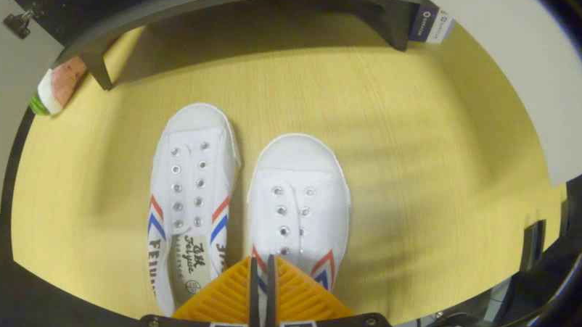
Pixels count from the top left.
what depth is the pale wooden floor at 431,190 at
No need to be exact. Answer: about 224 mm
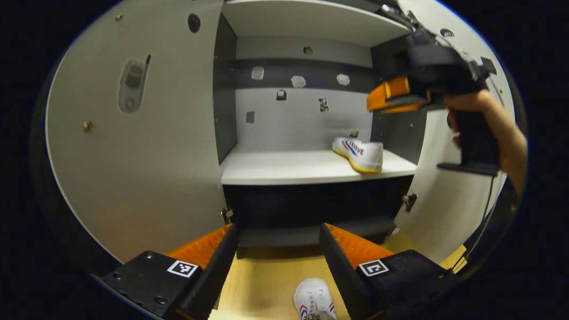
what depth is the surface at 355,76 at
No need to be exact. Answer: about 479 mm
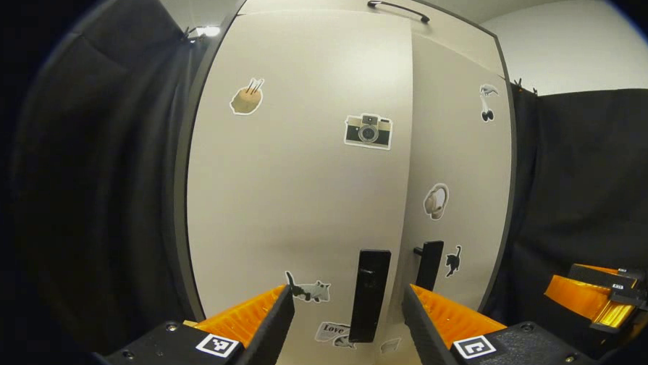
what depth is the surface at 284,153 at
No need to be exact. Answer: about 176 mm
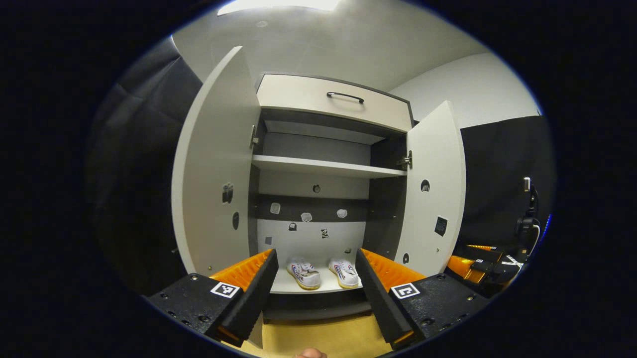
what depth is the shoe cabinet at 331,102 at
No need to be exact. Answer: about 418 mm
